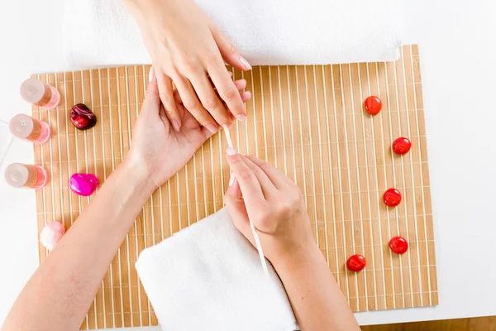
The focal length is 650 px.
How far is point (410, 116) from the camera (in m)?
0.815
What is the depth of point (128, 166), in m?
0.791
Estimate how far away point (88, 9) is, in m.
0.749
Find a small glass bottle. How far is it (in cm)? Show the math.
Location: (26, 175)
Edges: (4, 174), (47, 178)
Apparent span = sqrt((47 - 4)^2 + (178 - 174)^2) = 43 px
Real span: about 5.2 cm
Distance from the camera = focal length * real span / apparent span = 650 * 5.2 / 43 = 78.6 cm
